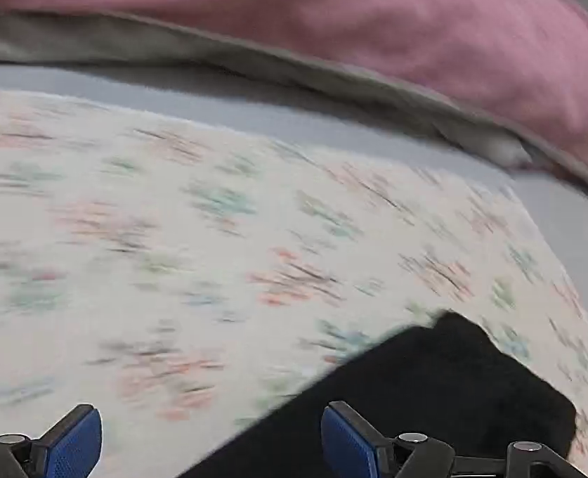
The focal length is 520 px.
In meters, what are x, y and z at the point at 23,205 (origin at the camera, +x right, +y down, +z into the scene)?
(-0.138, -0.020, 0.245)

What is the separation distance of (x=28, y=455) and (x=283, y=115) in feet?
1.232

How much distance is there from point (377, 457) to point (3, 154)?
0.270 meters

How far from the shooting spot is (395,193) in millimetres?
392

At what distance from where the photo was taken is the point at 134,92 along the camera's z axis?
37.4cm

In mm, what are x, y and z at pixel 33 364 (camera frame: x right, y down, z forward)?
(-101, 48, 183)

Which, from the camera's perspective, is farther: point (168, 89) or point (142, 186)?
point (168, 89)

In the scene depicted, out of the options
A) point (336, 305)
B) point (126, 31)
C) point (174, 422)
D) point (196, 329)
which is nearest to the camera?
point (174, 422)

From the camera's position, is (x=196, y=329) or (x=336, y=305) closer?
(x=196, y=329)

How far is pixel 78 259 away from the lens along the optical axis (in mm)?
232

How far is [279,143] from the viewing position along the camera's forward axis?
1.276 ft

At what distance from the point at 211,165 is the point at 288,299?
4.53 inches

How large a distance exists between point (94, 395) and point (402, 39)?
14.37 inches

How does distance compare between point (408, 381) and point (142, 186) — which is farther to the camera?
point (142, 186)

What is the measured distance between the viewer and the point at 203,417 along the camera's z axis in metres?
0.196

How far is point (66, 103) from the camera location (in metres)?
0.331

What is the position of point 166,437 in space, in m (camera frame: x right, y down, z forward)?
(-0.047, 0.075, 0.183)

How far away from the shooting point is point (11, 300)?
201mm

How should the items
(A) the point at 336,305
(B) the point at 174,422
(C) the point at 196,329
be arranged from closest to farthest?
(B) the point at 174,422
(C) the point at 196,329
(A) the point at 336,305

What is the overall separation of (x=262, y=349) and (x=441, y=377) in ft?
0.274

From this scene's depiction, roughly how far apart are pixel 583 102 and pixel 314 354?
1.449ft

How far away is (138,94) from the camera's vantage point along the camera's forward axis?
0.374 meters

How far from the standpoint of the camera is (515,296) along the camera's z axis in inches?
13.61
